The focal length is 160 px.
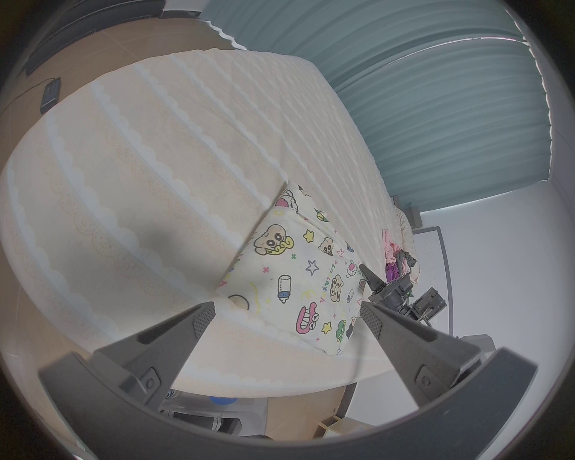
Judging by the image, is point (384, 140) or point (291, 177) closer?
point (291, 177)

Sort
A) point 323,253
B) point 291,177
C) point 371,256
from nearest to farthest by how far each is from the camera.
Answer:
point 323,253
point 291,177
point 371,256

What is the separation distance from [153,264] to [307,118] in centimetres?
50.8

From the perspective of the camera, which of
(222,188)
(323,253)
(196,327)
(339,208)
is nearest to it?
(196,327)

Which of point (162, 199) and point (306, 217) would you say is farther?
point (306, 217)

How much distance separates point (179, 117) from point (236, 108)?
4.36 inches

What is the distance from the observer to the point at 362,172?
2.309ft

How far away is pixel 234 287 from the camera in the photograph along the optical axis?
15.6cm

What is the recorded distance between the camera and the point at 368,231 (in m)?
0.571

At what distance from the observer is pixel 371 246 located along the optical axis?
0.567 meters

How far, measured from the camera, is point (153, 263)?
117mm

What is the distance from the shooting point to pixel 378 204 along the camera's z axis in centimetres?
80.6

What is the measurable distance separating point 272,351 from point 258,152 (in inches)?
12.15

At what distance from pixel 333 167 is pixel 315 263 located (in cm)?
34.5

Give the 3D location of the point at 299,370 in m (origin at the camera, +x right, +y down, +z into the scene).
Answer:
(0.021, 0.238, 0.206)

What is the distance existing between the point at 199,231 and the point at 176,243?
0.028m

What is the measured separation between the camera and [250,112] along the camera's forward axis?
0.810ft

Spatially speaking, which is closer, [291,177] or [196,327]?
[196,327]

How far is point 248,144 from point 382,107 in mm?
1506

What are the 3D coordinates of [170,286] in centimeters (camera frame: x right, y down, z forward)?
(-11.3, 5.4, 12.4)

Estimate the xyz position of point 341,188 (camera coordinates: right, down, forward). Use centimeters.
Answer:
(16.7, -12.9, 45.3)

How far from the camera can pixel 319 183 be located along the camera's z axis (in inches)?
14.23

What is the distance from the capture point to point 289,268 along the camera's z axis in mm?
193
